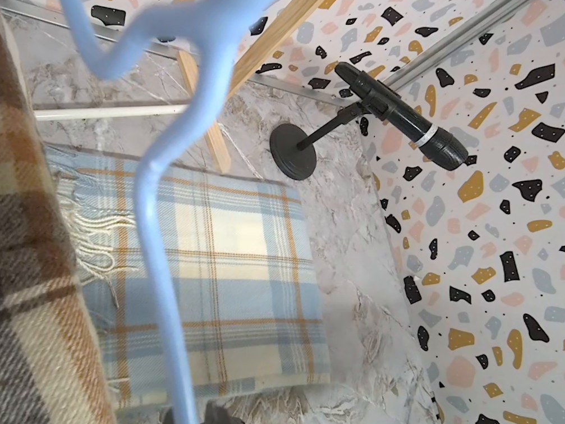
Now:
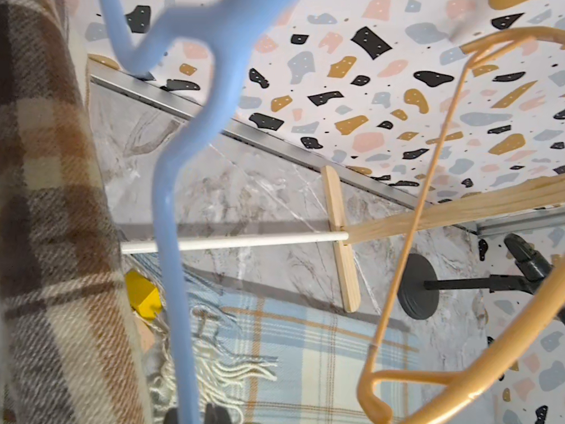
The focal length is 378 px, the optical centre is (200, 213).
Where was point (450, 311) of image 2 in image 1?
[333, 173]
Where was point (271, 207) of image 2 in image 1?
[125, 88]
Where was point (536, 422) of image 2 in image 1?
[431, 256]
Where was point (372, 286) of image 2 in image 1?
[247, 154]
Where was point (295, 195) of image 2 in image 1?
[151, 78]
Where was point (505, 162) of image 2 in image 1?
[338, 15]
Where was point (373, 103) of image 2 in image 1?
out of view
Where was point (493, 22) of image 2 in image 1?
out of view
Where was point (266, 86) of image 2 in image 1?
out of view
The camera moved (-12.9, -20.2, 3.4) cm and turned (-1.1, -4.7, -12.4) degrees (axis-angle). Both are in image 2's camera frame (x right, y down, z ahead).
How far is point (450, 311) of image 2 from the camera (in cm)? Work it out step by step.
Match in image 1: (333, 173)
Lens distortion: small, but non-square pixels can throw off triangulation
Estimated depth ≈ 73.5 cm
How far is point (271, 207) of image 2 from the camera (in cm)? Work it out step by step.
Match in image 1: (125, 88)
Lens distortion: small, but non-square pixels can throw off triangulation
Estimated depth ≈ 56.0 cm
